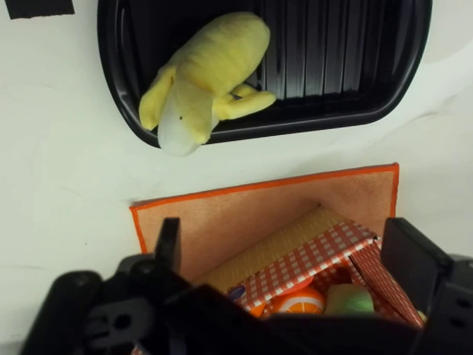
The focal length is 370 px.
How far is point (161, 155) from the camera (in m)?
0.36
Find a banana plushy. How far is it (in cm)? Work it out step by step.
Location: (220, 58)
Edge pixels: (141, 123), (268, 46)
Apparent size = √((268 - 141)² + (123 - 46)²) = 149 px
Real size ≈ 11.6 cm
Distance from the camera = focal length × real size / apparent size = 370 × 11.6 / 149 = 28.8 cm
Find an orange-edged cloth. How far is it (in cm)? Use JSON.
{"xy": [234, 224], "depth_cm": 39.6}
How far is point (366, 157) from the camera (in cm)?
37.7
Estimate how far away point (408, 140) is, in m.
0.37
